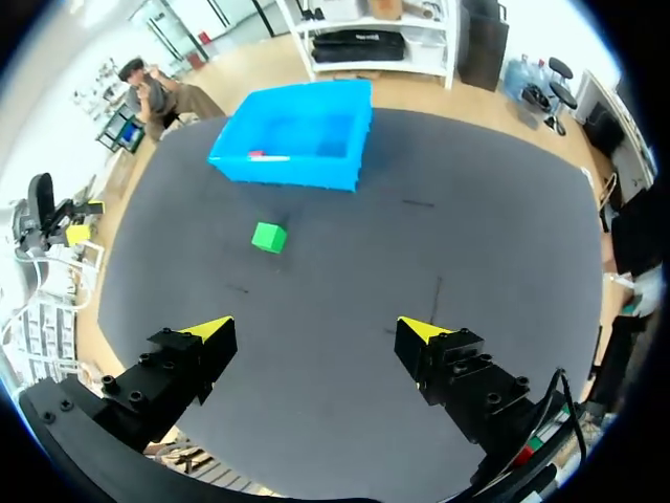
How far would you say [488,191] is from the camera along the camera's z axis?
0.24 meters

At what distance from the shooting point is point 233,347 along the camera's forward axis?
0.309ft

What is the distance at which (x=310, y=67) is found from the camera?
1356mm

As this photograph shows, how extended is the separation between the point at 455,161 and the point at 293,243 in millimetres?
262

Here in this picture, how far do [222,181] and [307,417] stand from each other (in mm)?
401

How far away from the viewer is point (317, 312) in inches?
10.12

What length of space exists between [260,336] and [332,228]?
17.1 cm

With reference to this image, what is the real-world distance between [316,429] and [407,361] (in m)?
0.22

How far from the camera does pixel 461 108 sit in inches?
42.24

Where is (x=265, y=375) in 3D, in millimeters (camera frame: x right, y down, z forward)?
(-75, 172, 247)

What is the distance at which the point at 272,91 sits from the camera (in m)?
0.31

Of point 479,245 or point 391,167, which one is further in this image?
point 391,167

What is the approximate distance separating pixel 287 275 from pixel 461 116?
1.50m

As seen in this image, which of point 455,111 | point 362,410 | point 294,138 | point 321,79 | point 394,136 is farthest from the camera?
point 321,79

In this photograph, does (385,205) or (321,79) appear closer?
(385,205)

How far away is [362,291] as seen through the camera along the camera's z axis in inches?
9.90

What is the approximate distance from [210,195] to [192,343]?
364mm

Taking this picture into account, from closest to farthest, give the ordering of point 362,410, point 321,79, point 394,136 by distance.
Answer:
1. point 362,410
2. point 394,136
3. point 321,79

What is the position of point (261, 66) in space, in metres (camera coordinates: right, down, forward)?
(-0.691, -1.986, 1.813)

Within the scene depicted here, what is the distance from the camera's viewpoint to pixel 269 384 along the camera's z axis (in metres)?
0.24

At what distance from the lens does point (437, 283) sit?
23.1 centimetres

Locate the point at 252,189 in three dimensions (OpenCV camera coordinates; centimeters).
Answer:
(-11.4, -8.9, 33.9)

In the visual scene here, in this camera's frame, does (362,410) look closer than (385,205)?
Yes
